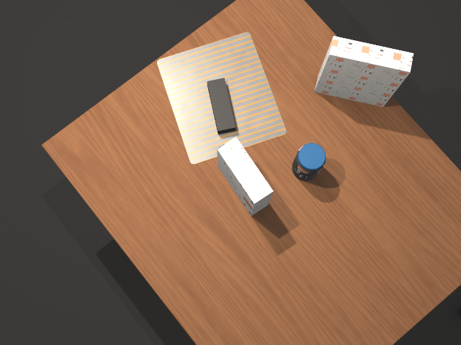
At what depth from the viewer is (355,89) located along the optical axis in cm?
174.8

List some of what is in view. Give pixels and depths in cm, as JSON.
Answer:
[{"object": "jar", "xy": [308, 162], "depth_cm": 164.4}, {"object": "box", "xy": [243, 176], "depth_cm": 156.2}]

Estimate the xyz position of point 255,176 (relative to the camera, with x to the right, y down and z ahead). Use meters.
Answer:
(0.063, 0.010, 1.562)

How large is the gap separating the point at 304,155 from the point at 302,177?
108mm

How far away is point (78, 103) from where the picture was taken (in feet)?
8.44

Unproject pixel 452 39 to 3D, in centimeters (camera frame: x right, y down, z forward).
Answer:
(95.9, -57.4, 264.2)

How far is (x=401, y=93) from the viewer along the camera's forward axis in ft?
8.49

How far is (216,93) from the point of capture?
179.9 cm

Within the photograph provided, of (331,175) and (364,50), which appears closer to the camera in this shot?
(364,50)

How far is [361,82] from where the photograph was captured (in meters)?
1.69

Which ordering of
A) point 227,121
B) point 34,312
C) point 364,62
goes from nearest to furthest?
point 364,62 → point 227,121 → point 34,312

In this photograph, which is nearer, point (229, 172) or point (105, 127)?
point (229, 172)

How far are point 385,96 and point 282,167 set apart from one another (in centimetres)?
35.9

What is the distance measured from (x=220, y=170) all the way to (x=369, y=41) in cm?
120.5

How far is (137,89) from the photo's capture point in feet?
6.04

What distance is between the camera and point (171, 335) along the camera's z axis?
7.786 ft

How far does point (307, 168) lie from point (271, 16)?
0.54 metres

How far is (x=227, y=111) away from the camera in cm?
178.7
